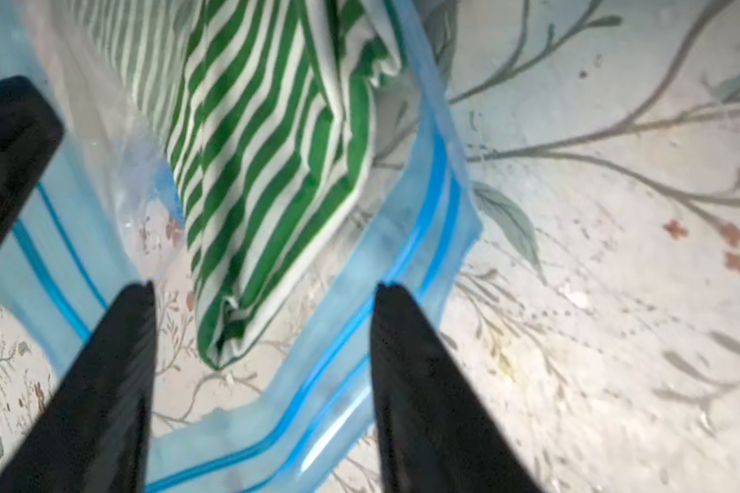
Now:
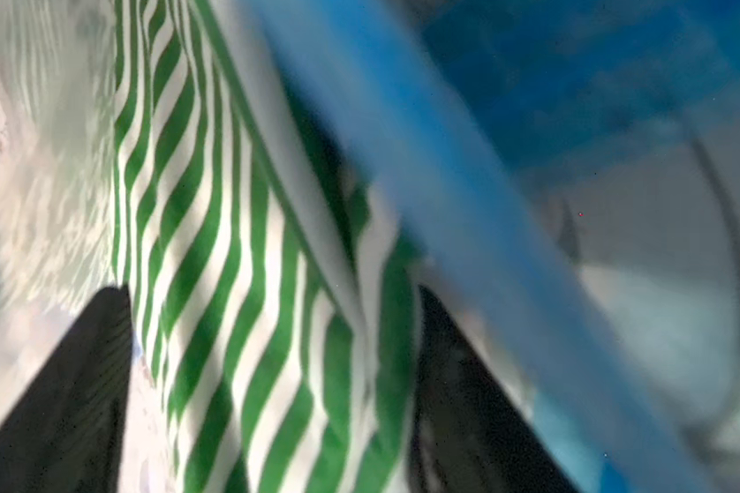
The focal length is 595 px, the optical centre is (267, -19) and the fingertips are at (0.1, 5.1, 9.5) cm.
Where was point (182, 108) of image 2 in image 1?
out of view
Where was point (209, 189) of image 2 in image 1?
[248, 30]
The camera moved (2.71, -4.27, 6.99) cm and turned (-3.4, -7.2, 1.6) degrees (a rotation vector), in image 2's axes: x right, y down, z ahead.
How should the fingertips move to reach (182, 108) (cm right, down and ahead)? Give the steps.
Same point in image 1: out of view, so can't triangulate
Estimated depth ~ 12.1 cm
Right of the camera ~ -1.7 cm
Down from the camera ~ 2.4 cm
From the fingertips = (right, down, depth) - fingertips = (-1.7, 2.4, 12.1) - (0.1, 5.1, 9.5) = (-1.8, -2.7, 2.6) cm
Would the fingertips close on that exact spot? no
